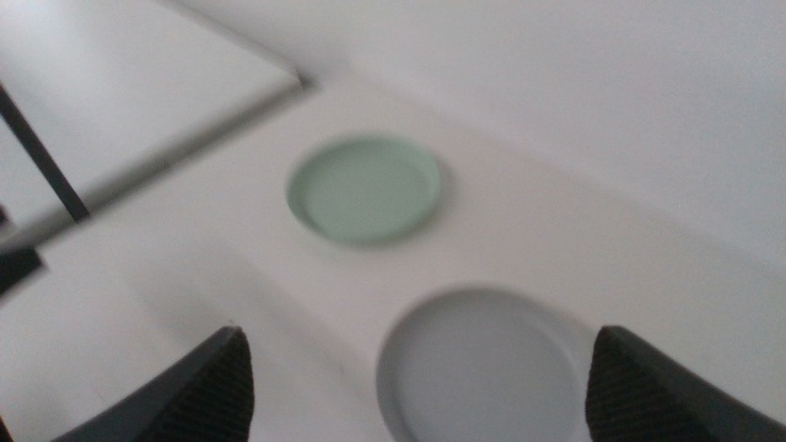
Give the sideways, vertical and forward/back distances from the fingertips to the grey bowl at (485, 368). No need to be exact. 7 cm right; 22 cm down; 31 cm forward
